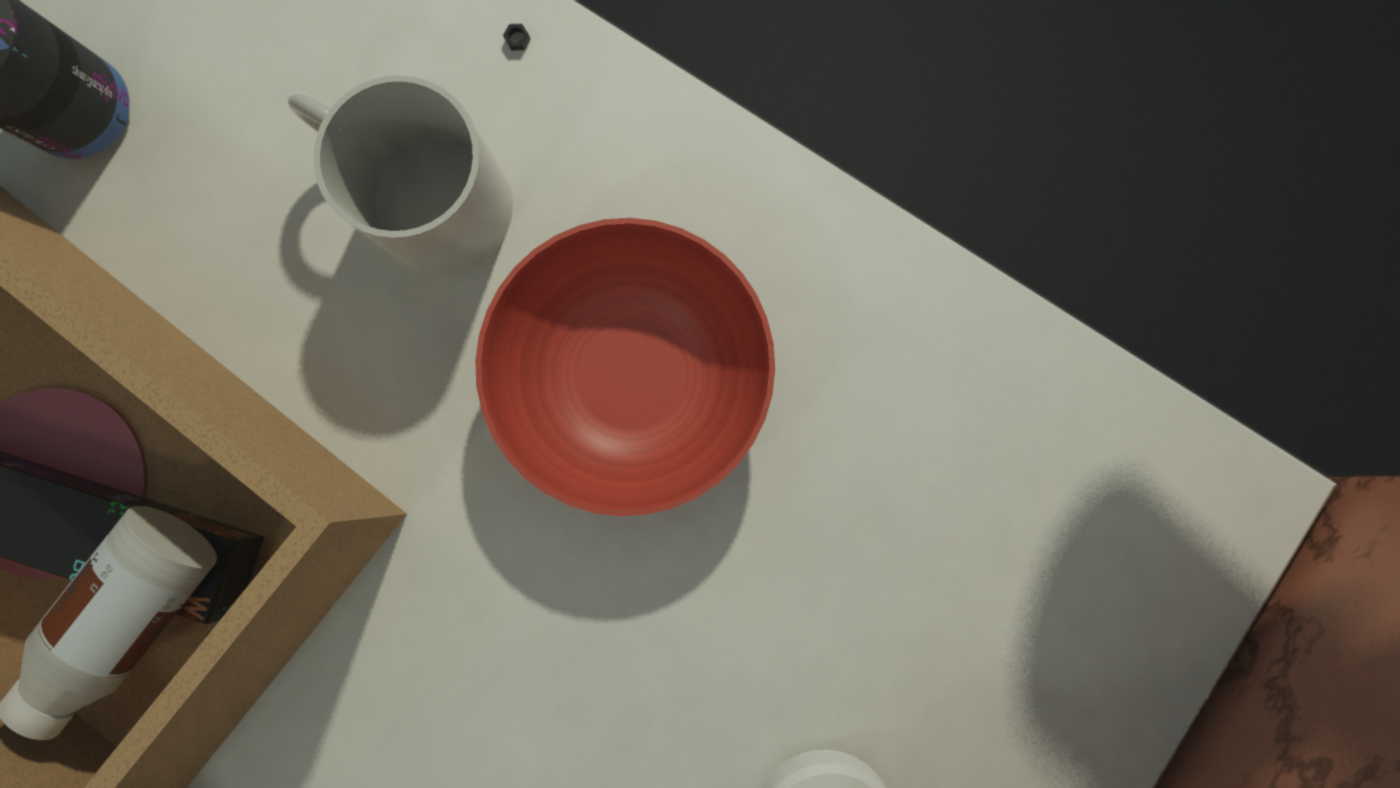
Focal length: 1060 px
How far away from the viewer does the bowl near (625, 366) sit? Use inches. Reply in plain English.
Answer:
That's 22.7 inches.
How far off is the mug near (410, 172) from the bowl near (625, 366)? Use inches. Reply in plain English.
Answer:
Roughly 6.3 inches in a straight line.
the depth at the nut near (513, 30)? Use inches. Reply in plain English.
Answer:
Roughly 23.3 inches from the viewpoint.
